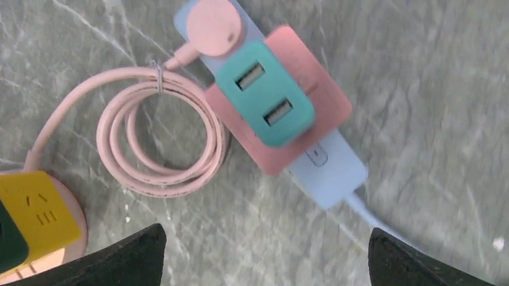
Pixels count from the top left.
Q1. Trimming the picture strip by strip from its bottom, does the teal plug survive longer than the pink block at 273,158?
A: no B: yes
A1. B: yes

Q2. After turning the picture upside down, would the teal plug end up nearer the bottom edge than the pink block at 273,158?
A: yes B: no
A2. A: yes

